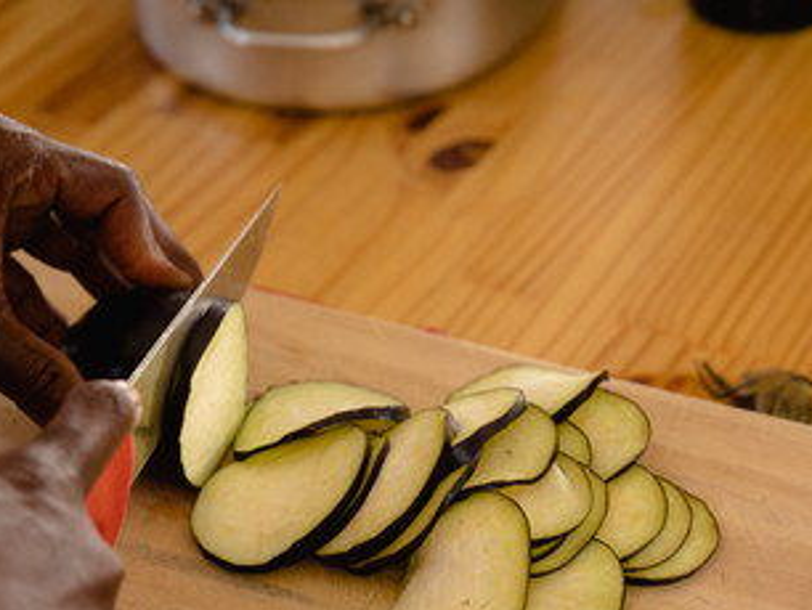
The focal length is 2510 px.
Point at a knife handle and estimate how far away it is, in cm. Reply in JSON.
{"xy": [112, 491], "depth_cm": 93.5}
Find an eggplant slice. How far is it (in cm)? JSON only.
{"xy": [282, 499], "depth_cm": 99.4}
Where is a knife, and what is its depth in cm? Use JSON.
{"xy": [165, 362], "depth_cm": 99.8}
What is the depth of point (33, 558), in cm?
79.4
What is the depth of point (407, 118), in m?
1.365
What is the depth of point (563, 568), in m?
0.975
